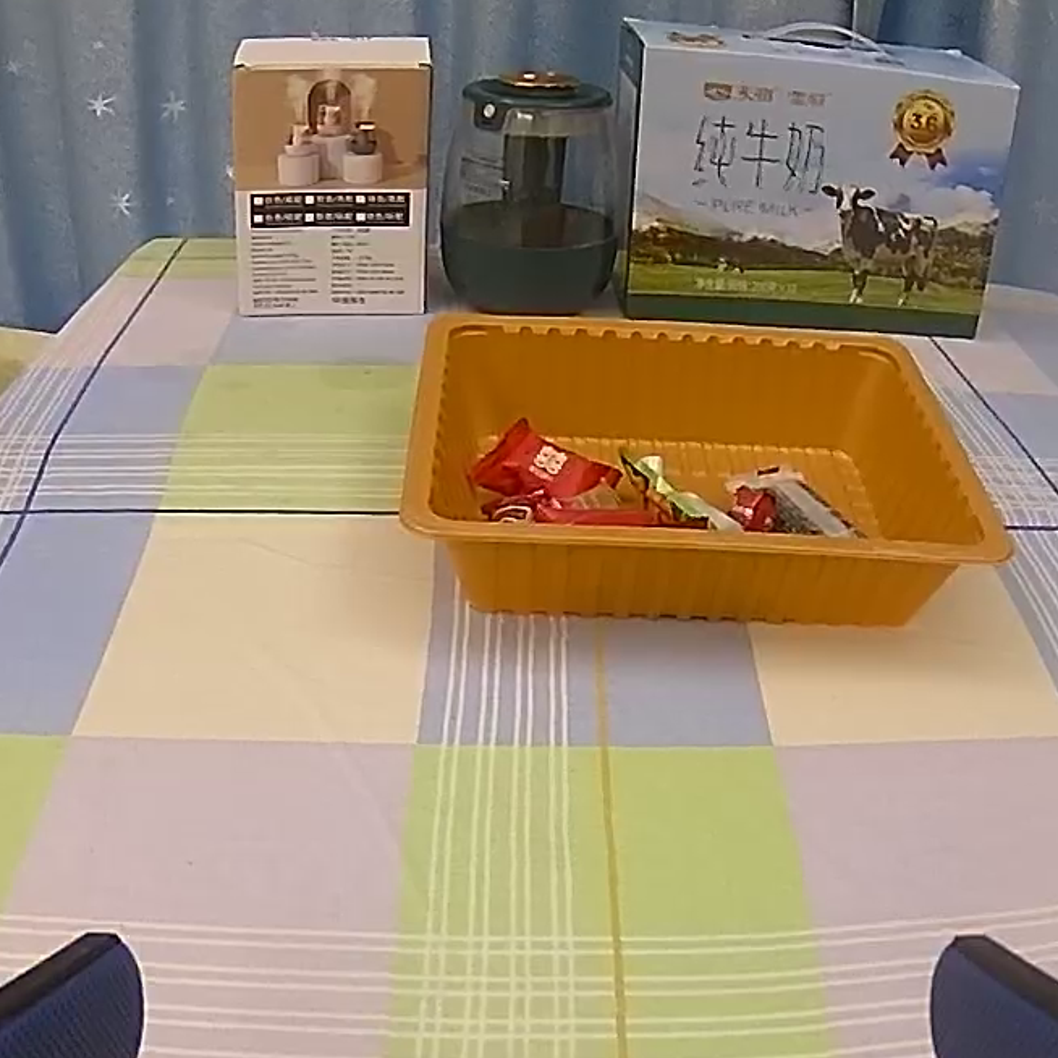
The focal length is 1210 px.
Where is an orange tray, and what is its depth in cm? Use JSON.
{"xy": [727, 405], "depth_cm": 68.4}
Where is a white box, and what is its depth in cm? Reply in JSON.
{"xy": [330, 120], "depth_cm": 75.3}
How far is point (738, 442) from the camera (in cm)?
69.5
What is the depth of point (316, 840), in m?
0.452
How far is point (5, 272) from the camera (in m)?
1.340
